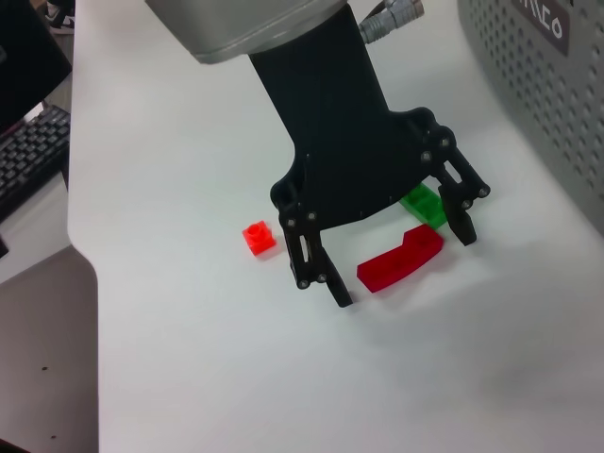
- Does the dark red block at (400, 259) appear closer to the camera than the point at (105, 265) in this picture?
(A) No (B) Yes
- B
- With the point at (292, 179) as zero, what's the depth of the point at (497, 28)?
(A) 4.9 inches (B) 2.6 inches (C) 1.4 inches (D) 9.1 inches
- B
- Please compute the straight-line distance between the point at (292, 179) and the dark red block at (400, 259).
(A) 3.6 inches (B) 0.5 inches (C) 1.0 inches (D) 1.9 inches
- A
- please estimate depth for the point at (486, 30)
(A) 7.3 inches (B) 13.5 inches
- B
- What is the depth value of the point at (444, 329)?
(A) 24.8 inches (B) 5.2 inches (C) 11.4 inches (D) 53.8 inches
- C
